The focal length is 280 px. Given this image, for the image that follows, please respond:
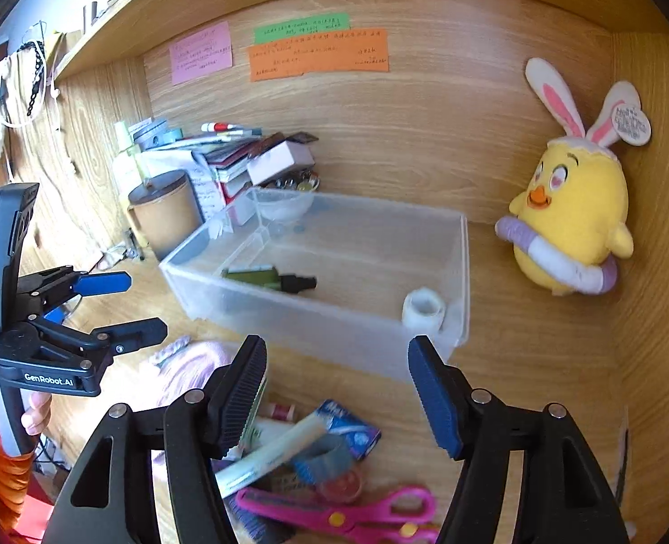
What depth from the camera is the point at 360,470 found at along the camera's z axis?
0.156 metres

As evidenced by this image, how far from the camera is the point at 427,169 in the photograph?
1.181 ft

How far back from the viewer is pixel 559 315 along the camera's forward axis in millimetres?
234

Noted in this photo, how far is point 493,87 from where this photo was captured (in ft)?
0.822

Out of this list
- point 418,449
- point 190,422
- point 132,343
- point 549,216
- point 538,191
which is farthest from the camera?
point 538,191

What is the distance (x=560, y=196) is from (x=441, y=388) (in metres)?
0.250

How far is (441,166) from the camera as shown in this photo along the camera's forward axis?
35.0cm

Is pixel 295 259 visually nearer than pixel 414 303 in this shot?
No

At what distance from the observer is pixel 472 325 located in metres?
0.244

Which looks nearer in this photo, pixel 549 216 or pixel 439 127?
pixel 549 216

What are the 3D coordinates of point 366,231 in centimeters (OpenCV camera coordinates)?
(3.7, -4.7, 31.7)

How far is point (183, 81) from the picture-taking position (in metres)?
0.361

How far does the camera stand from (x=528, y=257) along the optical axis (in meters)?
0.240

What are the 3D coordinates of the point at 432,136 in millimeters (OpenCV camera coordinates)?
(133, -182, 327)

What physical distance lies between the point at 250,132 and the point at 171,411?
40.8cm

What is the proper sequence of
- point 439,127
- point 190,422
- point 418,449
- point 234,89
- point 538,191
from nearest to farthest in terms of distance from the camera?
point 190,422
point 418,449
point 538,191
point 439,127
point 234,89

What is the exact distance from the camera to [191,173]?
336 mm

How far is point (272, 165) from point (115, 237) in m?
0.358

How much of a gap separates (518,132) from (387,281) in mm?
271

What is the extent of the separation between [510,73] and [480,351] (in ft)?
1.092

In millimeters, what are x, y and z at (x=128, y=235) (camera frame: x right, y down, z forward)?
(-391, -68, 418)

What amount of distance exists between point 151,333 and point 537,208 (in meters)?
0.357

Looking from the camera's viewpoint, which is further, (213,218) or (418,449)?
(213,218)
